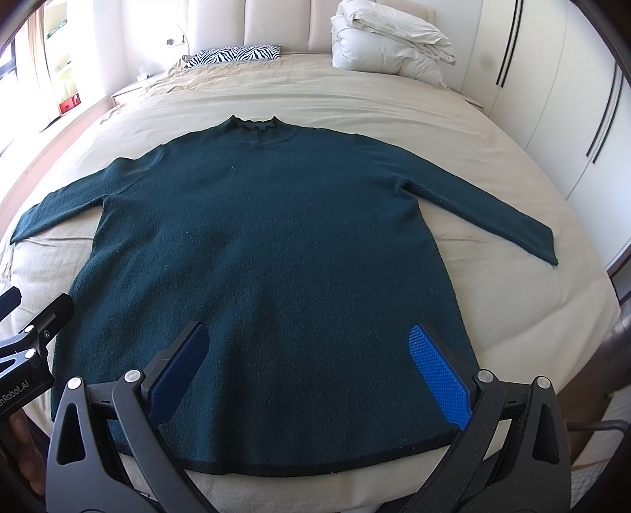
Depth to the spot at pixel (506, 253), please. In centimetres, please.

28.1

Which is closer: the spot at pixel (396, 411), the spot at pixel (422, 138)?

spot at pixel (396, 411)

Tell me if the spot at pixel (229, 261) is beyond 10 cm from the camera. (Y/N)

Y

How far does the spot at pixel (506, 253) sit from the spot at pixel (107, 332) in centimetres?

52.2

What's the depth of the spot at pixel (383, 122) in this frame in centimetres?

51.8

